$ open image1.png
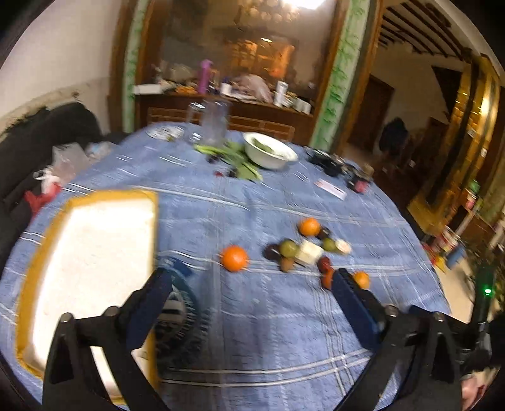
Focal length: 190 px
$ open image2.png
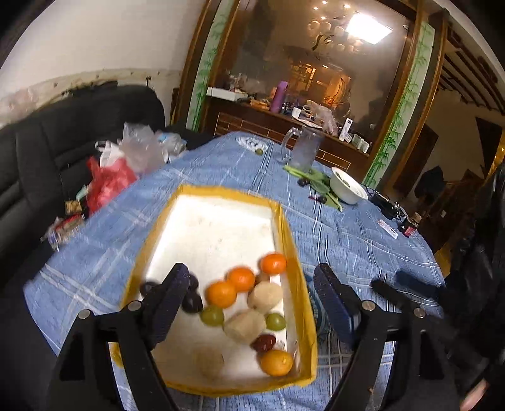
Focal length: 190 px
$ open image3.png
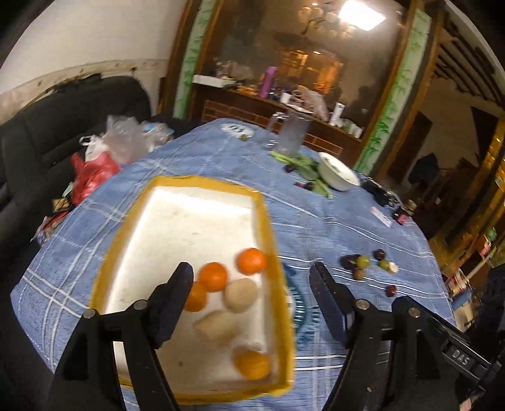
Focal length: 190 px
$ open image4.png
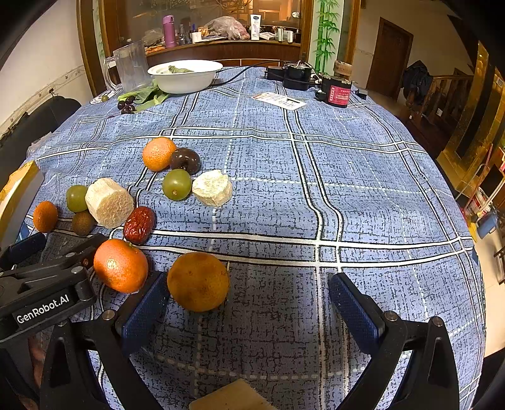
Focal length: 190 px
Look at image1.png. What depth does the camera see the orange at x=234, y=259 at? 23.9 cm
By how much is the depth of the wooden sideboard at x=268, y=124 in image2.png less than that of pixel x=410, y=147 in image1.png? 124.1 cm
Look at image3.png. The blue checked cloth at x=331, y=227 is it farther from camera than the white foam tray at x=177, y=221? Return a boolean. true
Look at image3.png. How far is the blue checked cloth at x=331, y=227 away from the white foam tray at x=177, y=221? 30.1 cm
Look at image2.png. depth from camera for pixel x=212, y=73 108.3 cm
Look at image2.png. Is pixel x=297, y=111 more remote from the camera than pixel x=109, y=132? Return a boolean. true
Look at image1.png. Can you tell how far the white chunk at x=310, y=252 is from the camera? 26.4 cm
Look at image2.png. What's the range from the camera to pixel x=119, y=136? 81.3 cm
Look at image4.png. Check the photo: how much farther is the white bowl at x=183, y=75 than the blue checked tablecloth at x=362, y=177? 8.7 cm
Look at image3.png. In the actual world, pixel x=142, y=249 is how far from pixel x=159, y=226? 4.6 cm
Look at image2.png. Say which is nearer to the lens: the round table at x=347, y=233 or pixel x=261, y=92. the round table at x=347, y=233
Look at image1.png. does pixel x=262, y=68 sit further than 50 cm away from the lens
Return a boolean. true
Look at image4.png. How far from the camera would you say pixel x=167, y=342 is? 8.6 cm
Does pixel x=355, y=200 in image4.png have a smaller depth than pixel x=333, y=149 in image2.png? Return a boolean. true
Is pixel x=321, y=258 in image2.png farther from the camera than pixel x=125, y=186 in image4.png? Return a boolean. true
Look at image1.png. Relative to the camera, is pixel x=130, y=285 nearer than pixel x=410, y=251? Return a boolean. true
